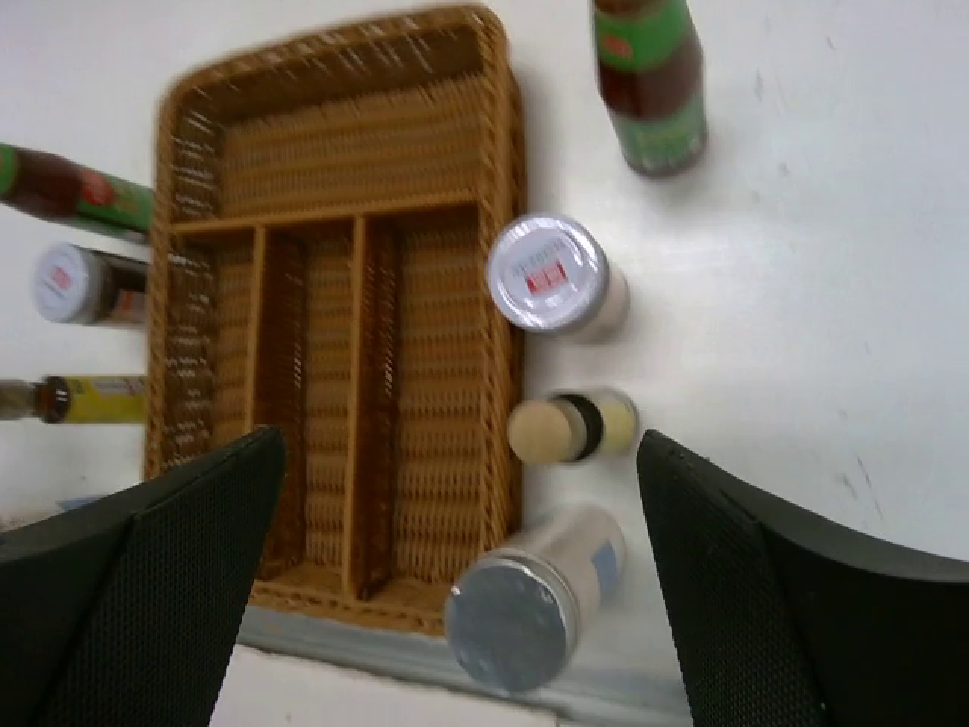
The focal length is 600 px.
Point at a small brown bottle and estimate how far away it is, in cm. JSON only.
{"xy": [58, 400], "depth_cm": 42.5}
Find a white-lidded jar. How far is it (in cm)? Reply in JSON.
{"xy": [553, 283], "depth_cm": 30.4}
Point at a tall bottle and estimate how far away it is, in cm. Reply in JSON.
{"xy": [647, 44], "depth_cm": 24.9}
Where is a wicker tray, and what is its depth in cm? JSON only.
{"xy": [341, 165], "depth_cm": 46.2}
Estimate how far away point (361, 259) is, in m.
0.39
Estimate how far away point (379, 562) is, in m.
0.41
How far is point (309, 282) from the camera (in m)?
0.47
